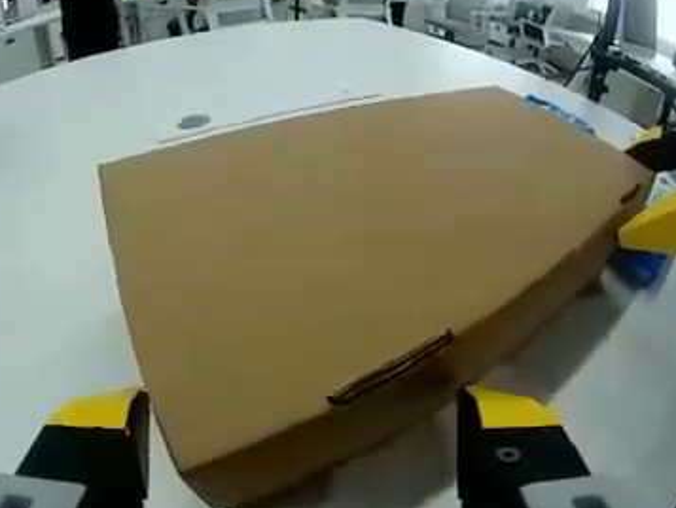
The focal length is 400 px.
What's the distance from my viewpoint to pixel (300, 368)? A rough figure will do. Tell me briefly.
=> Around 99 mm.
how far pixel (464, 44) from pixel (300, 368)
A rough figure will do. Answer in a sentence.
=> That's roughly 4401 mm.
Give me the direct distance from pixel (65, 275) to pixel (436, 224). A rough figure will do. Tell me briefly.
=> Close to 242 mm.
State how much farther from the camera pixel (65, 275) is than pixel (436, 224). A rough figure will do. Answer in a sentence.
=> It's 84 mm deeper.
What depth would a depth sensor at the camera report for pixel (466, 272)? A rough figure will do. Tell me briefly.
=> Roughly 129 mm.
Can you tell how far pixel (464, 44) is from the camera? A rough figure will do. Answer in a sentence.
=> It's roughly 3652 mm from the lens.
